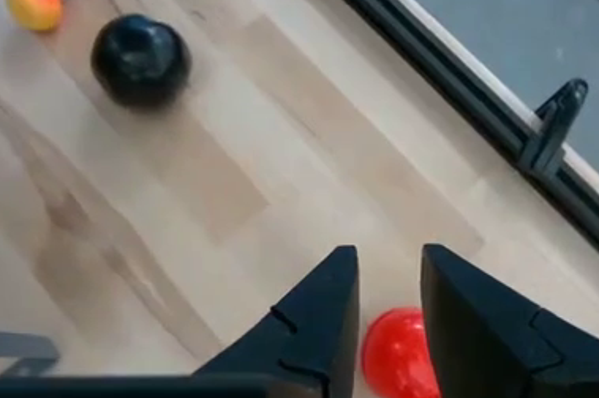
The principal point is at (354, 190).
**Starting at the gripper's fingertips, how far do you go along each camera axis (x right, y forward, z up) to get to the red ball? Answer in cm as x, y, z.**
(1.4, 16.1, -7.8)

